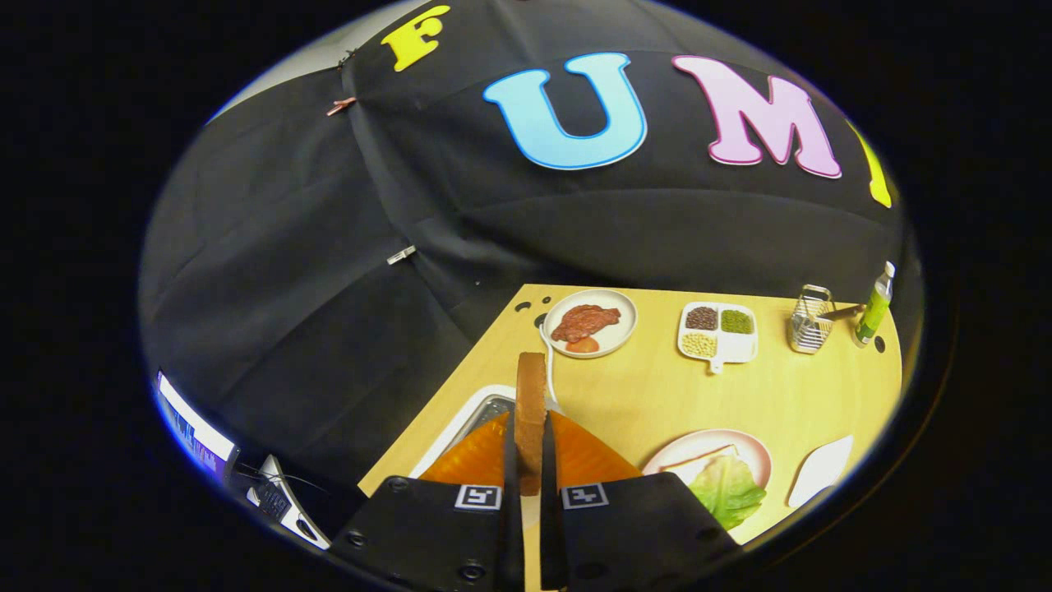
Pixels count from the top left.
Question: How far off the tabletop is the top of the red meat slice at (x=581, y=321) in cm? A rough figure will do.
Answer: 3 cm.

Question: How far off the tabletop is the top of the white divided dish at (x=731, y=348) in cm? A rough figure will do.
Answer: 2 cm.

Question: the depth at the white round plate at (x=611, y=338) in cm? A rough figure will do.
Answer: 54 cm.

